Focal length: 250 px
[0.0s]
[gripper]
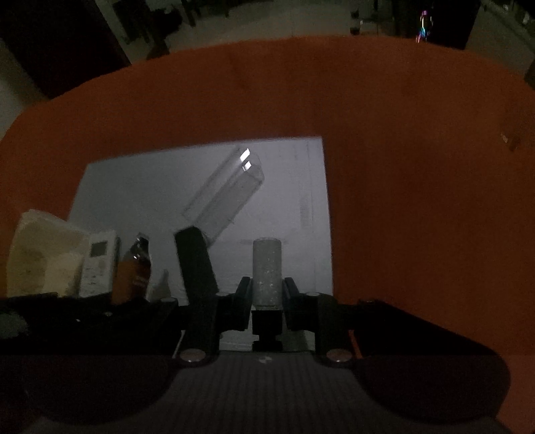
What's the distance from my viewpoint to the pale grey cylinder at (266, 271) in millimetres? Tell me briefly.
About 132 mm.

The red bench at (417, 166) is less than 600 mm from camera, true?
Yes

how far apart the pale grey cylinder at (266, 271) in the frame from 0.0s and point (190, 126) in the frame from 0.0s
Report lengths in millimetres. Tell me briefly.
approx 301 mm

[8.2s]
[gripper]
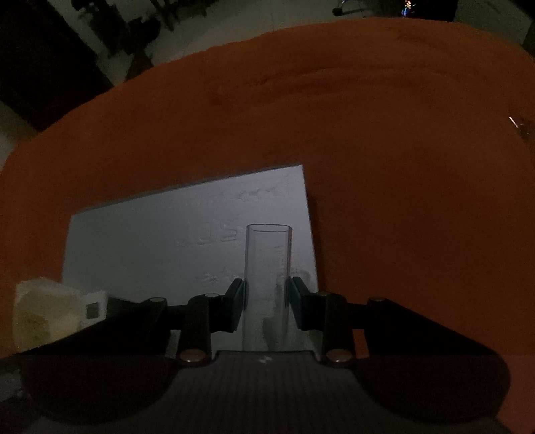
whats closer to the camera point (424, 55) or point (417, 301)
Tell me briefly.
Point (417, 301), I think.

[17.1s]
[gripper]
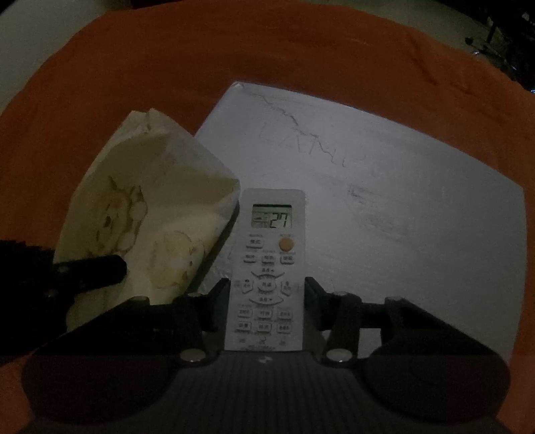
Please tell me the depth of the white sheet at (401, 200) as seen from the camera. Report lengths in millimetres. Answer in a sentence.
It's roughly 166 mm from the lens.

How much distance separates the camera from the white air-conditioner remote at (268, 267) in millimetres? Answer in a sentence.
The depth is 131 mm.

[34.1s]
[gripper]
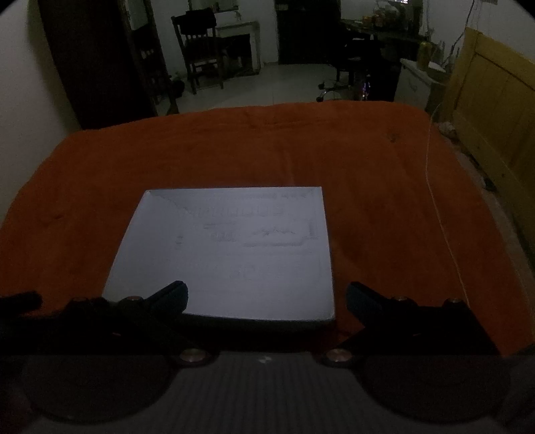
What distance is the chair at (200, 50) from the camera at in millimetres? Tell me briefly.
Maybe 2076 mm.

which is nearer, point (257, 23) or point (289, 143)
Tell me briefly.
Closer: point (289, 143)

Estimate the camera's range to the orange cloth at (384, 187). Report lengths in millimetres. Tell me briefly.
Approximately 598 mm.

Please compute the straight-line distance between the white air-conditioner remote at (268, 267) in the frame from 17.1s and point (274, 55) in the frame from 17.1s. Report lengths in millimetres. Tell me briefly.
298 mm or so.

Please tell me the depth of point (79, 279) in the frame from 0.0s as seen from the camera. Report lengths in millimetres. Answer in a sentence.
The camera is 223 mm from point (79, 279) in the frame from 0.0s.

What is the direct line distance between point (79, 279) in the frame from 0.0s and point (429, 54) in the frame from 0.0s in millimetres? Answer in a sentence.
That's roughly 702 mm.

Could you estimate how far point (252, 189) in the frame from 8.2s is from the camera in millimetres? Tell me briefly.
About 243 mm from the camera.

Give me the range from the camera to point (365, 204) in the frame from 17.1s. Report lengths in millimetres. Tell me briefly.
Estimated at 167 mm.

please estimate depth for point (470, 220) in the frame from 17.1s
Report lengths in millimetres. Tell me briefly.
153 mm, roughly.

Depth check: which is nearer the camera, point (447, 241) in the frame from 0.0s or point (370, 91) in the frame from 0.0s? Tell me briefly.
Going with point (447, 241) in the frame from 0.0s.

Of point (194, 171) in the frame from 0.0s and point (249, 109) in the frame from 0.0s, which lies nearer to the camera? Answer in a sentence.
It looks like point (194, 171) in the frame from 0.0s is nearer.

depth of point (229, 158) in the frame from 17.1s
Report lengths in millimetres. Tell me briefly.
Roughly 188 mm.

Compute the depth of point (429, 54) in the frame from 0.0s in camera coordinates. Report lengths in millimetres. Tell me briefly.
348 mm, roughly.

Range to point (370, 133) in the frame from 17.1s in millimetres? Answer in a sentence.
It's about 188 mm away.

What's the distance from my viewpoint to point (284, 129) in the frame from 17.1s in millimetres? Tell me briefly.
About 196 mm from the camera.

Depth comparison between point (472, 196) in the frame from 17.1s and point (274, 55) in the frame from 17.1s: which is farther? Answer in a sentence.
Point (274, 55) in the frame from 17.1s is further.

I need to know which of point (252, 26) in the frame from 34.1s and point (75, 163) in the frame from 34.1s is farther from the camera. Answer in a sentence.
That would be point (252, 26) in the frame from 34.1s.

